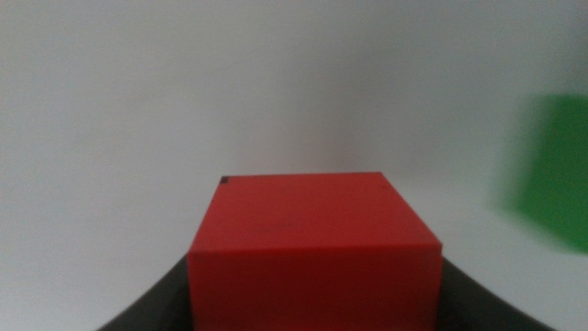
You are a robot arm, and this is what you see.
Taking the red cube near (312, 248) as the closer one, how much farther is the surface at (155, 270)? Give it in inches.
About 3.9 in.
How far away does the surface at (505, 133) sit from the point where this was shot? Give it in inches.
About 7.1 in.
Give the depth of the surface at (66, 19) relative to the camera. Give it in inches.
About 6.1 in.
Could you estimate how far the surface at (495, 61) is from the camera? Give it in inches.
About 6.8 in.
In three-dimensional space, how far apart are the red cube near (312, 248) and the surface at (66, 19)? Give it in inches.
About 5.3 in.
Find the distance between the surface at (460, 51) and the camera. Give it in inches.
About 6.7 in.
Checking: how far is the surface at (155, 270) from the surface at (82, 164)? Give it in inches.
About 2.2 in.
